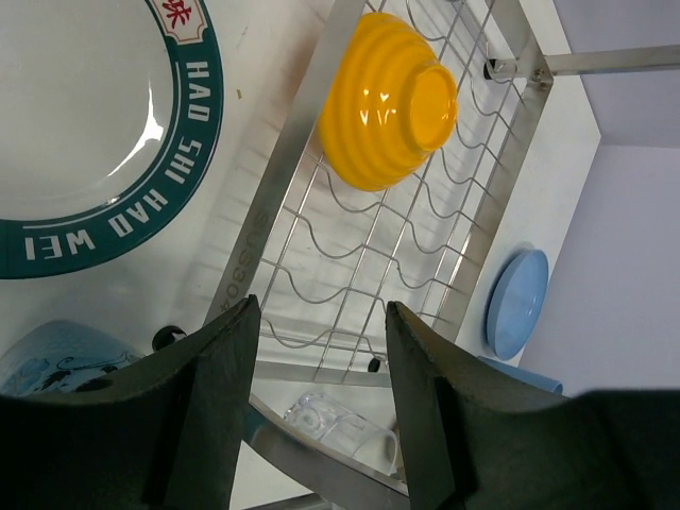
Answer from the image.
[request] For this image, determine the depth of the spot at (441,262).
a: 534 mm
b: 315 mm
c: 186 mm
d: 906 mm
[reply] a
[request] So how far is the spot at (353,128) from the spot at (527,241)?
a: 1734 mm
b: 1190 mm
c: 817 mm
d: 561 mm
[reply] d
[request] Depth to the spot at (353,128), please.
a: 156 mm
b: 268 mm
[reply] b
[request] Where along the depth axis is the spot at (430,341), counting from the camera?
a: 185 mm
b: 102 mm
[reply] b
[request] How much farther into the scene does the spot at (527,241) lie than the spot at (476,26)?
a: 128 mm
b: 267 mm
[reply] b
[request] Can you tell me whether the spot at (254,338) or the spot at (105,99) is closer to the camera?
a: the spot at (254,338)
b: the spot at (105,99)
[reply] a
